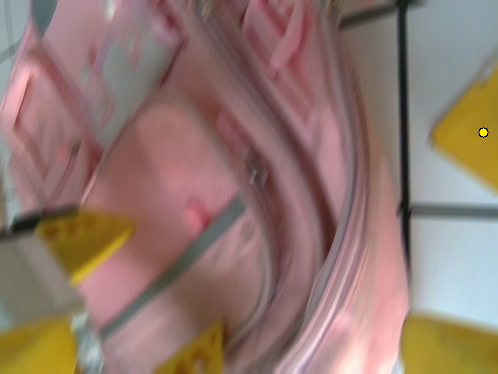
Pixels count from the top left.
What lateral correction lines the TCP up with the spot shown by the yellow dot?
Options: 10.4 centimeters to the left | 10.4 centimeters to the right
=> 10.4 centimeters to the right
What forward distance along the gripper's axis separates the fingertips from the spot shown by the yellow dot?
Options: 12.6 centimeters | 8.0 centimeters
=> 8.0 centimeters
